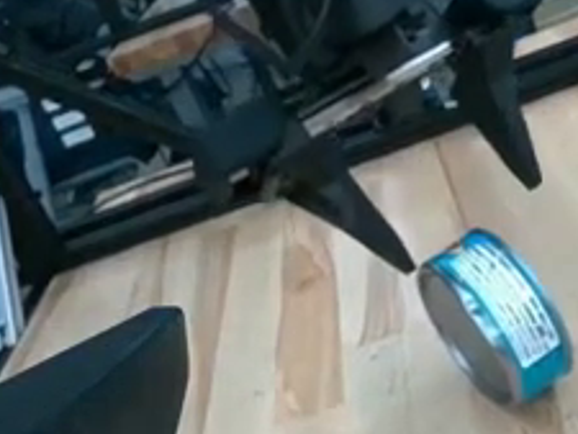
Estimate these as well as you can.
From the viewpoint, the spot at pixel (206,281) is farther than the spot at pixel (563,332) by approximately 31 centimeters.
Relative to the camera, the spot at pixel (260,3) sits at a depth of 40 centimeters.
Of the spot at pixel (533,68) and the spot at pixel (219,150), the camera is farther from the spot at pixel (533,68).
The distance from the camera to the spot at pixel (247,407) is 50 centimeters.
